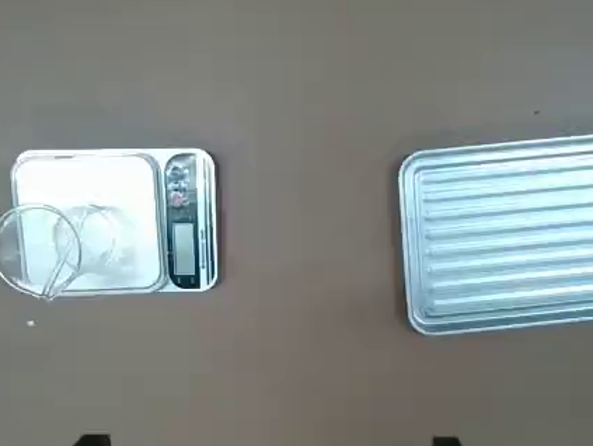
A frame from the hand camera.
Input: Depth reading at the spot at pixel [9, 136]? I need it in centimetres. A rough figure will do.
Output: 58 cm
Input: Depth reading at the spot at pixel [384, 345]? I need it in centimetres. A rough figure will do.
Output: 59 cm
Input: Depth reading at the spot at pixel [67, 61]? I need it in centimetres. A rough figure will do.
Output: 57 cm
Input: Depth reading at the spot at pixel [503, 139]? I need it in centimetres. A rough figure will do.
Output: 58 cm
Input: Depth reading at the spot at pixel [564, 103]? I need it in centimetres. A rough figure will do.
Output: 58 cm
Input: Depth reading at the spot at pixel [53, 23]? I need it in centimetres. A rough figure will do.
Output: 57 cm
